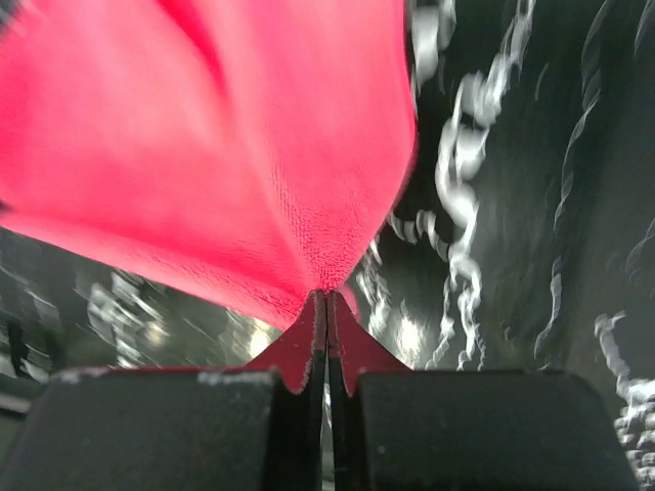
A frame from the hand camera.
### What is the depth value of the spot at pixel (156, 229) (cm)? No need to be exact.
22 centimeters from the camera.

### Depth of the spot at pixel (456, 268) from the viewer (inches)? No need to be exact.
The camera is 9 inches from the spot at pixel (456, 268).

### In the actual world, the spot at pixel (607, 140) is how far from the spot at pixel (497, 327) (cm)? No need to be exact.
I'd say 11 centimeters.

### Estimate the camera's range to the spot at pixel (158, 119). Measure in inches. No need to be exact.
I'd say 9 inches.

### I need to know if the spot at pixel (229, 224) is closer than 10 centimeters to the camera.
No.

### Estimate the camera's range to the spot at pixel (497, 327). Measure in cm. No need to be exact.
Roughly 22 centimeters from the viewpoint.

